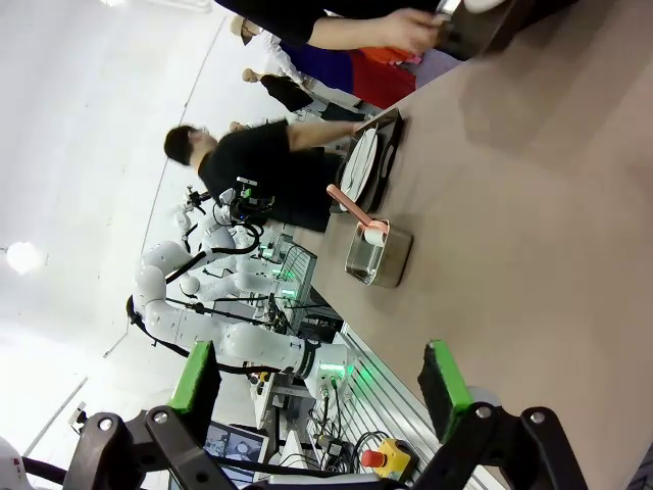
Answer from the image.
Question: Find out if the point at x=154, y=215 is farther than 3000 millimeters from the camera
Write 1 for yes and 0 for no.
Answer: 1

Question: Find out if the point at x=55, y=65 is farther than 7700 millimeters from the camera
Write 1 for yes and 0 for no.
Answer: 0

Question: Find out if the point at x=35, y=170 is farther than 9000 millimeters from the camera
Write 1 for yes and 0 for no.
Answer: 0

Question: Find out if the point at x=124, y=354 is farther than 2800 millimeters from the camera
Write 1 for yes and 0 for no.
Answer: 1

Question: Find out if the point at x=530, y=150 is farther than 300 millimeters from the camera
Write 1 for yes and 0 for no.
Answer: 1

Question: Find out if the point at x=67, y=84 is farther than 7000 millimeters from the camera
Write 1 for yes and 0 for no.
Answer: 0

